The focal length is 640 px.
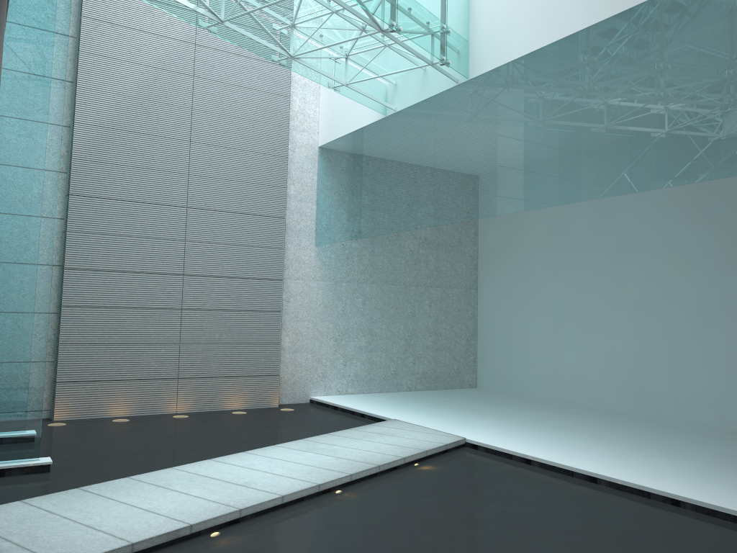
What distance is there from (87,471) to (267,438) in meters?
1.36

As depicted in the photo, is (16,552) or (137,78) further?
(137,78)

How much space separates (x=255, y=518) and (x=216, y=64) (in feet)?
14.9

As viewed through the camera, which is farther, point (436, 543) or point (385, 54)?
point (385, 54)

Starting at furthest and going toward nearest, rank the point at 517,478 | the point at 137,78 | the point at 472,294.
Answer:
the point at 472,294 → the point at 137,78 → the point at 517,478

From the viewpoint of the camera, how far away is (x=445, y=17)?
455 centimetres

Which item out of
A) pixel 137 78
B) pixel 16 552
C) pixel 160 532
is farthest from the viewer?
pixel 137 78

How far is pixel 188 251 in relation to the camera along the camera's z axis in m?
5.86

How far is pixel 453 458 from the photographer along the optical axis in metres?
4.18

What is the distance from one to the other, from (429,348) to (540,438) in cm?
293

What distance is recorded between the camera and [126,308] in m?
5.53

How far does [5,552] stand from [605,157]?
345 cm

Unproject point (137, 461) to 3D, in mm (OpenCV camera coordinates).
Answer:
(-1411, 1260, 3888)

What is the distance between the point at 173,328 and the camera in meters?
5.74

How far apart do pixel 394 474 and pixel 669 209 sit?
3.77 meters

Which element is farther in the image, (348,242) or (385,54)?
(348,242)

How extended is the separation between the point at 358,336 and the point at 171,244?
228 cm

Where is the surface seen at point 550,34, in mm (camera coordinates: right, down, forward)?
(1187, -1432, 4149)

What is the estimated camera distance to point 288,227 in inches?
261

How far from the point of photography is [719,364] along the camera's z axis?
5.36 metres

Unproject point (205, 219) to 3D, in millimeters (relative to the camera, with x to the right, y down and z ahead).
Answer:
(-1522, -328, 5956)

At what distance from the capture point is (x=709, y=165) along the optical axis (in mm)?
3197

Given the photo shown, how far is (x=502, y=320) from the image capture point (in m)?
7.55
